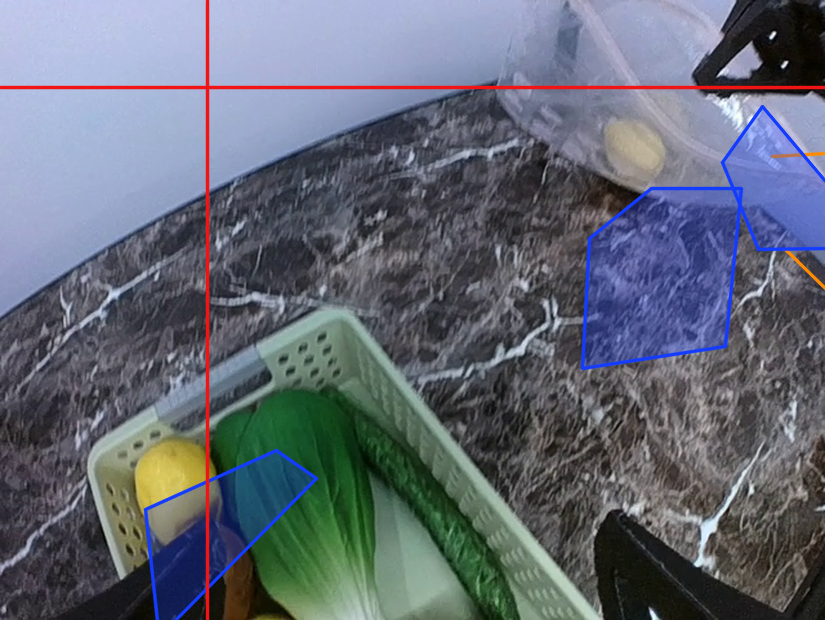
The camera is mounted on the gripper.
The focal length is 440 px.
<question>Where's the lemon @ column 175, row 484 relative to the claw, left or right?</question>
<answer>left</answer>
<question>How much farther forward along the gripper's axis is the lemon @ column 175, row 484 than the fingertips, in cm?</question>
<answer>Around 10.3 centimetres to go.</answer>
